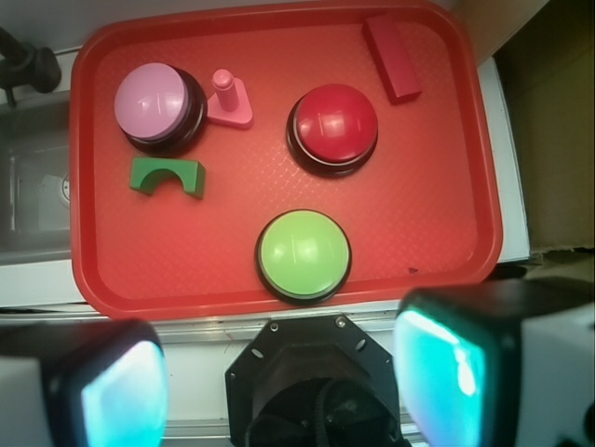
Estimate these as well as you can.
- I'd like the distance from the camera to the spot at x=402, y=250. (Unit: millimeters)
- roughly 295 millimeters
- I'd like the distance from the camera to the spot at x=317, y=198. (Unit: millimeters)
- roughly 297 millimeters
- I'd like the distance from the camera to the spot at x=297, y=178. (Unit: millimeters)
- roughly 299 millimeters
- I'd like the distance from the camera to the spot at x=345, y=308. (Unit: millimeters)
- roughly 286 millimeters
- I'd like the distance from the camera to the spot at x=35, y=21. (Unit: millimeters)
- roughly 269 millimeters
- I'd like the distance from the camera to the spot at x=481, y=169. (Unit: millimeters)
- roughly 293 millimeters
